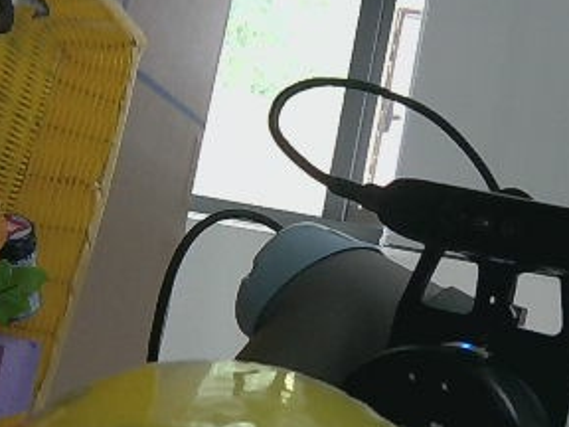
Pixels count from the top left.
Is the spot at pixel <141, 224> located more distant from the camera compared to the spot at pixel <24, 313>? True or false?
true
